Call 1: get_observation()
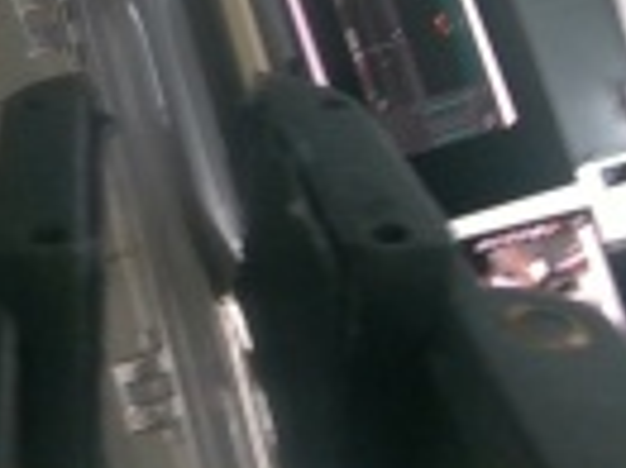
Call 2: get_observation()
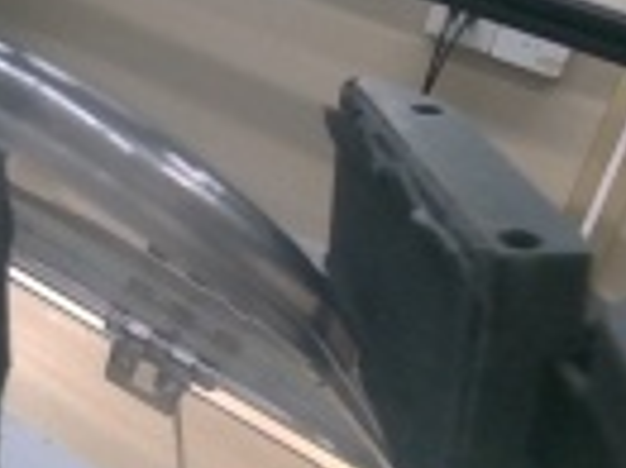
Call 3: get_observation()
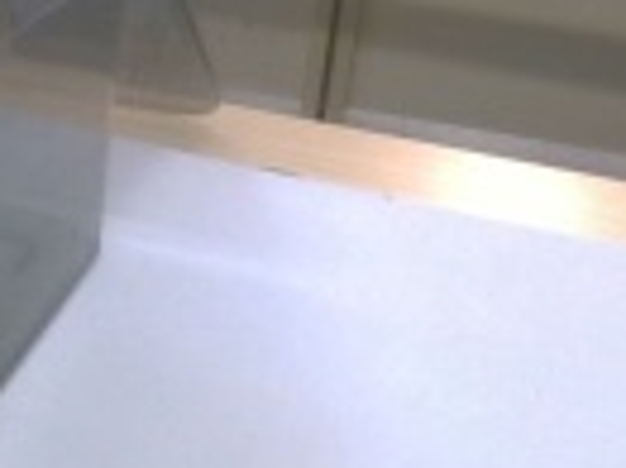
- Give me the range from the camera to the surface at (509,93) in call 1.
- About 174 cm.
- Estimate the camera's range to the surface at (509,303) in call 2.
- About 8 cm.
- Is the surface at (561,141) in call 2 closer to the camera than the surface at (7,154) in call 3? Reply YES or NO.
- NO.
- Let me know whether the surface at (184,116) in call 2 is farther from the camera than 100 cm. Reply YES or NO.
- YES.
